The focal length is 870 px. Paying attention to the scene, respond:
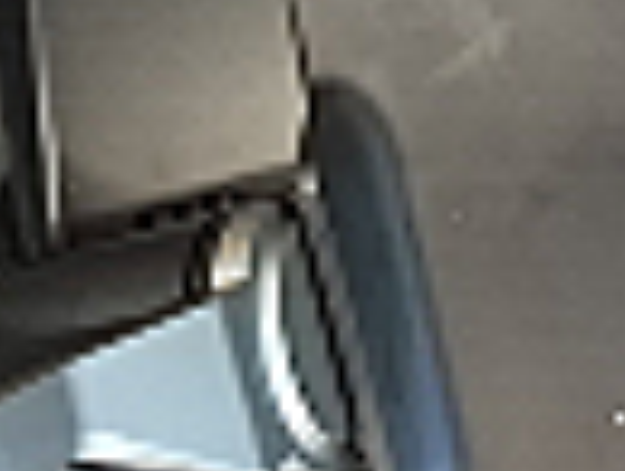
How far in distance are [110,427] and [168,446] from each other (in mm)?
28

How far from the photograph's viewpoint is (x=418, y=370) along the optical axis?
1.319 feet

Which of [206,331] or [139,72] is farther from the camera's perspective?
[139,72]

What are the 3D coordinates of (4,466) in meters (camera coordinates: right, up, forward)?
(-0.081, -0.061, 0.251)

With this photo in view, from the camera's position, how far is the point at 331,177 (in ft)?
1.32

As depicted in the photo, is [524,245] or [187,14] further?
[187,14]

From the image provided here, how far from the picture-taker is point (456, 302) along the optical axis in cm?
40.1

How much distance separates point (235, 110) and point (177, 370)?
19.2cm

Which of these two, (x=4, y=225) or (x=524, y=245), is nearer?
(x=524, y=245)

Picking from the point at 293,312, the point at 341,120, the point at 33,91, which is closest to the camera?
the point at 293,312

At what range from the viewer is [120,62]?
526 millimetres

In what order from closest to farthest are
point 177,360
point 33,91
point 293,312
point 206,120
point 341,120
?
1. point 177,360
2. point 293,312
3. point 341,120
4. point 206,120
5. point 33,91

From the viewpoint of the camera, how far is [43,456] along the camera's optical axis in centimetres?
26.3

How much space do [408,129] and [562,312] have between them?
111mm

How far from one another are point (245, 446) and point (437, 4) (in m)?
0.22

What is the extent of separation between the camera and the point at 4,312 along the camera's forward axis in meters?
0.41

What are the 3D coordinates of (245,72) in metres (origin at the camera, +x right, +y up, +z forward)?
(-0.037, 0.092, 0.487)

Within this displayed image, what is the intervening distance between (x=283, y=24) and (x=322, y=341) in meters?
0.18

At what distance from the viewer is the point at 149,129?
516 mm

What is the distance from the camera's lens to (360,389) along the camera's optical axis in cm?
39.6

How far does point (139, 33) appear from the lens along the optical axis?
52.2 centimetres

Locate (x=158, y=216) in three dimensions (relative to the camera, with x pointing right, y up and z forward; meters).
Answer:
(-0.086, 0.012, 0.510)

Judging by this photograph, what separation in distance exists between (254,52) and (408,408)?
0.699 feet
